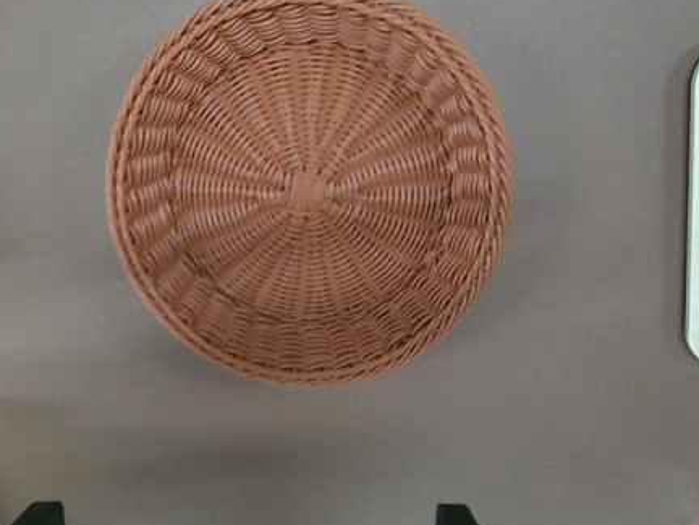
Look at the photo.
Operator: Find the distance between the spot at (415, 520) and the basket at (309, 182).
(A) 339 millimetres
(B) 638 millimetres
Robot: A
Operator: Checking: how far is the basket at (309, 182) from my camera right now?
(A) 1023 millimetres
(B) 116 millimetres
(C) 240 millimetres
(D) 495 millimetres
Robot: D
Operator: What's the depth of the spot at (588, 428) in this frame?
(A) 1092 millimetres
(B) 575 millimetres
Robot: B
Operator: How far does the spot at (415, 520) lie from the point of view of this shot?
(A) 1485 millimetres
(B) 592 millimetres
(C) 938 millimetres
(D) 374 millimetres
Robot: B
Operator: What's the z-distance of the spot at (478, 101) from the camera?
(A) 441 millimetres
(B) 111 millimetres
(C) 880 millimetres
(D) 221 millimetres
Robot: A
